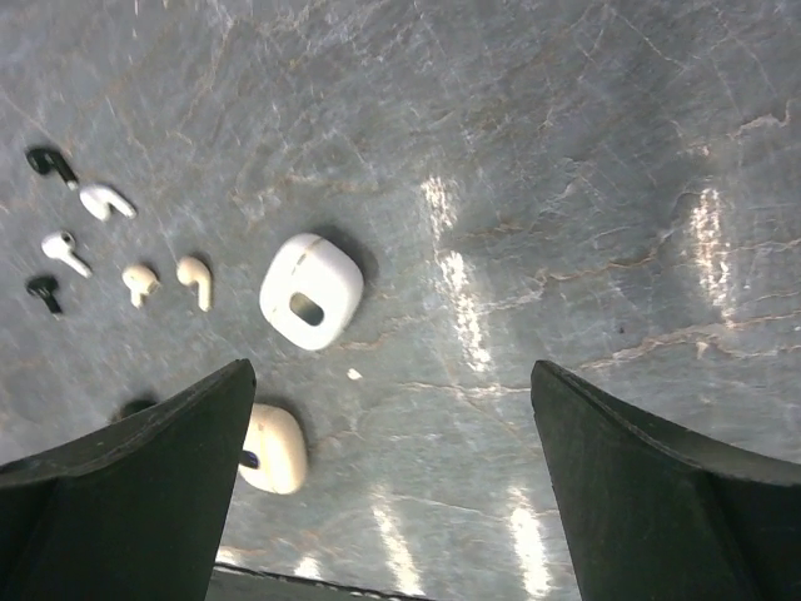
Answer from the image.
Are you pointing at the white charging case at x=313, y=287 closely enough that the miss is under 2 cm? Nope.
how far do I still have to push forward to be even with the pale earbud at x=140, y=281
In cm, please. 11.4 cm.
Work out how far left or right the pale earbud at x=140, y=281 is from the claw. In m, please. 0.148 m left.
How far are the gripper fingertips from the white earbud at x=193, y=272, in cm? 16.5 cm.
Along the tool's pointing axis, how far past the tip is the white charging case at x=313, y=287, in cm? 6.6 cm.
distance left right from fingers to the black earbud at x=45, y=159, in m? 0.207 m left.
